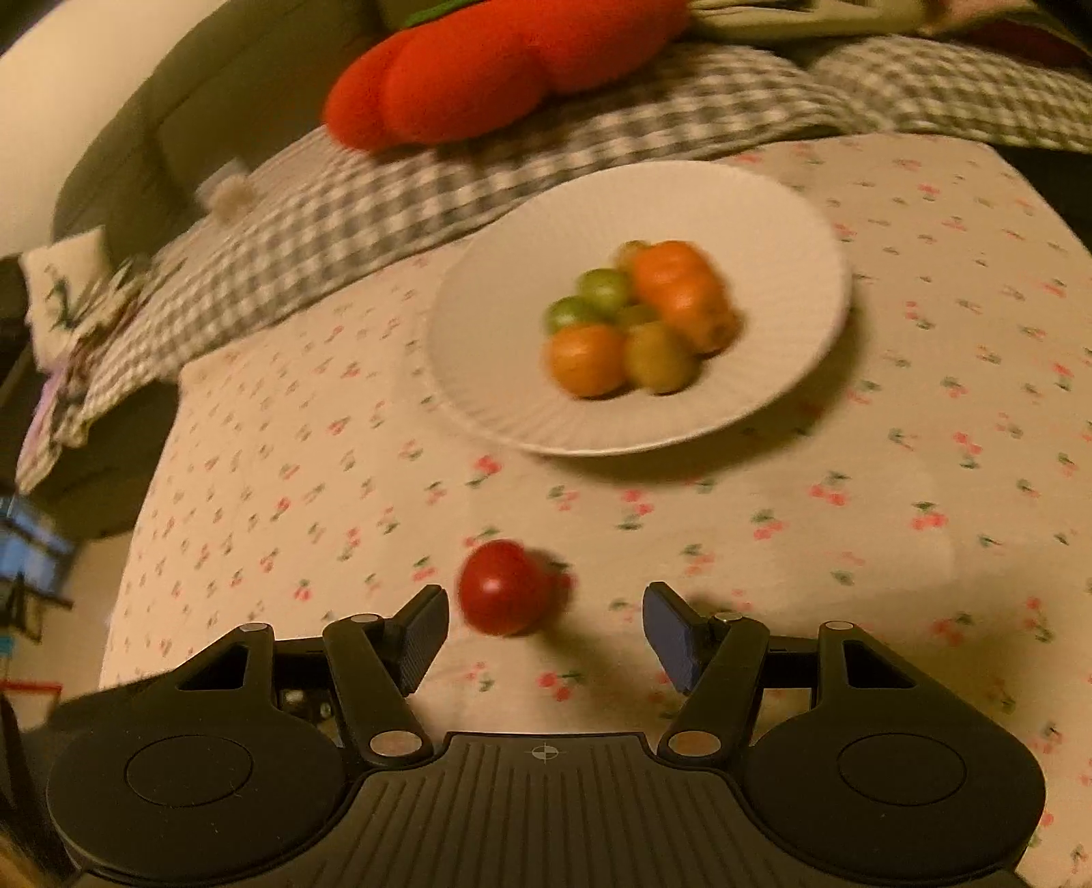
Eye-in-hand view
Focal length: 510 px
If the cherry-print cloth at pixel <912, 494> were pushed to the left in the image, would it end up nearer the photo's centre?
yes
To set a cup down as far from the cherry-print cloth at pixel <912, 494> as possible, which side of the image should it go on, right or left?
left
